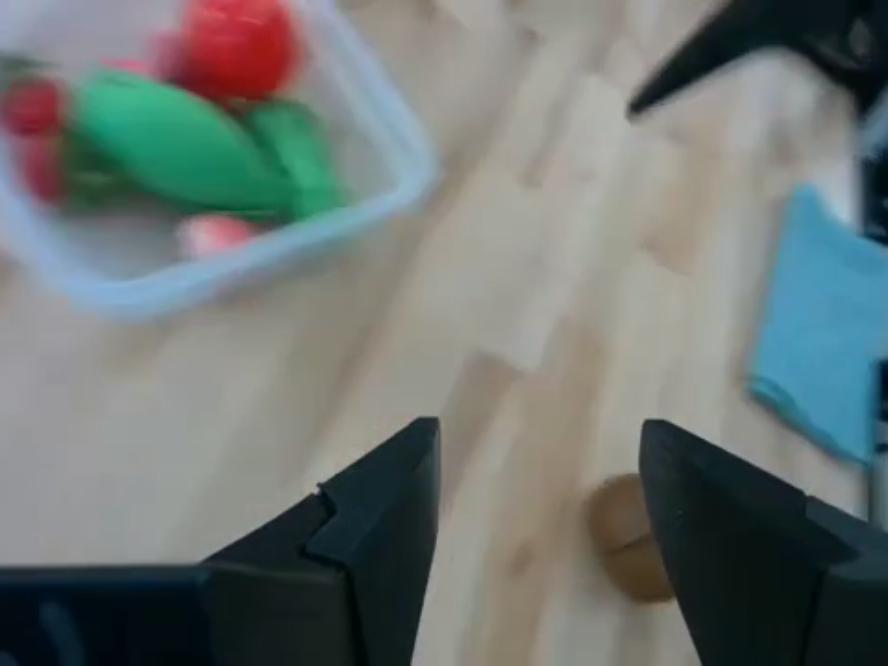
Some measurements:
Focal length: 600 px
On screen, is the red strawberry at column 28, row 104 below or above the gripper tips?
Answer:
above
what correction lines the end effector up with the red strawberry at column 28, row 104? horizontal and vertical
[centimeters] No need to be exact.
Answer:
21 left, 6 up
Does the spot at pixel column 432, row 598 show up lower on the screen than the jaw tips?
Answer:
yes
